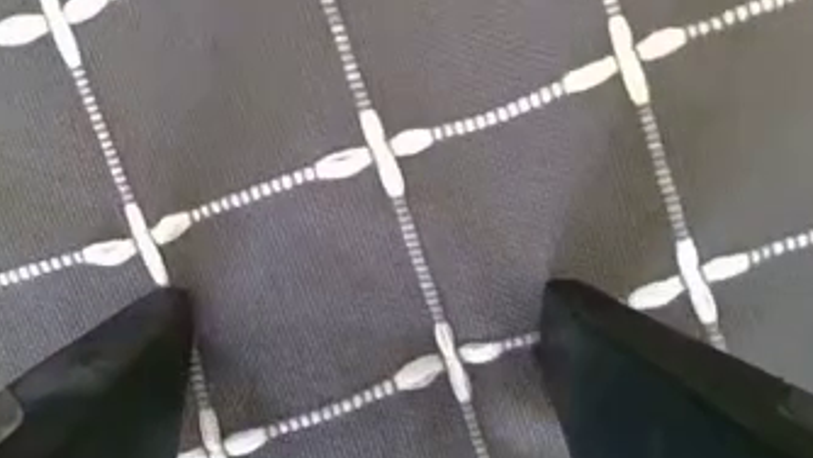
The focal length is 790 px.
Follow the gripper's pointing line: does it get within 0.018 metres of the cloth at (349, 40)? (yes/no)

no

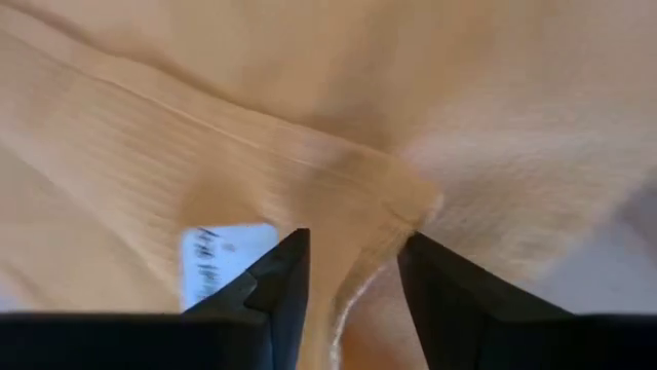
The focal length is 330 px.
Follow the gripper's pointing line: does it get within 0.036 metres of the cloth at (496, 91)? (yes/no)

no

